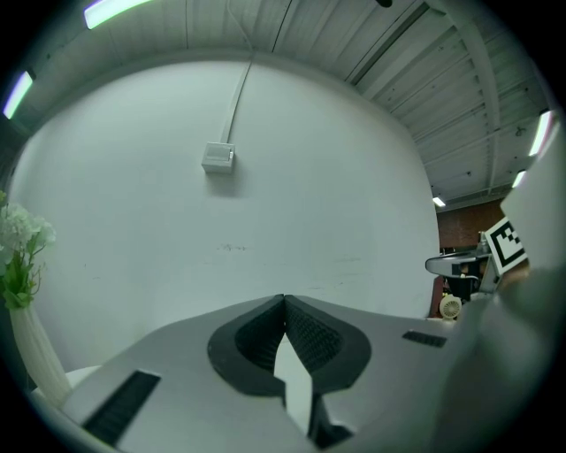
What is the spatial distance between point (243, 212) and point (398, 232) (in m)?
0.804

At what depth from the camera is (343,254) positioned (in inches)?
18.63

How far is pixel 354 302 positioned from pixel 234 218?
545mm

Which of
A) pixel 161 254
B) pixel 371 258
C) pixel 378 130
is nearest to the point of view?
pixel 161 254

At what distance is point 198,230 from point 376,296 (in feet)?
2.488

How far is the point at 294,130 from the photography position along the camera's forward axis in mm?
491

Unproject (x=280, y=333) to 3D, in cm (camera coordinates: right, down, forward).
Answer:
(-0.2, 9.1, 9.6)

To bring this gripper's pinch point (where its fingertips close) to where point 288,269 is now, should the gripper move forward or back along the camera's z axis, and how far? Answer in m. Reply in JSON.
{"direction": "forward", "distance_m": 0.293}

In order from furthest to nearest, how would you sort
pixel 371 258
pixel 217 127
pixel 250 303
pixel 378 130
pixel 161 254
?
pixel 378 130 → pixel 371 258 → pixel 217 127 → pixel 161 254 → pixel 250 303

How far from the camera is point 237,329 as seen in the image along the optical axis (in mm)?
57

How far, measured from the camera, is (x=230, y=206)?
0.377 m

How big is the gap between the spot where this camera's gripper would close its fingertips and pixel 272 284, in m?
0.299

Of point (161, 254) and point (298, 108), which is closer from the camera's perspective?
point (161, 254)

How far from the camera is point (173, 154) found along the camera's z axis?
33.8 centimetres

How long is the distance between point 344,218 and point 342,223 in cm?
2.4

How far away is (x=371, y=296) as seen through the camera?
49.6cm

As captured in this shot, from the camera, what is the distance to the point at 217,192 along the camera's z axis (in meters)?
0.371

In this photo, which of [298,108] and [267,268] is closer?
[267,268]

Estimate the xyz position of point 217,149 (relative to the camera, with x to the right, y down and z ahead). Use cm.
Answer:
(-19.7, -23.5, 34.1)

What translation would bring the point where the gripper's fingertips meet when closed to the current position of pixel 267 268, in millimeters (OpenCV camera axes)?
(-54, 68, 275)

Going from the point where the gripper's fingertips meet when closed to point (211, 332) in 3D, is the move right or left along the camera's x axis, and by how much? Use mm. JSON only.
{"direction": "left", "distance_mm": 45}

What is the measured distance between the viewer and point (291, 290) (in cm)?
39.6

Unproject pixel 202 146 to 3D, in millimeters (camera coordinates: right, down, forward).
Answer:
(-271, -276, 371)

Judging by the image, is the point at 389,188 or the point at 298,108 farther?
the point at 389,188

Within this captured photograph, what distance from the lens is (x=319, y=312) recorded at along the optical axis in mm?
77

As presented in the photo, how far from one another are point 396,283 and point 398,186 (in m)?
0.604

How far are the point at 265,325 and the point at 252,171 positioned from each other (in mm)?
427
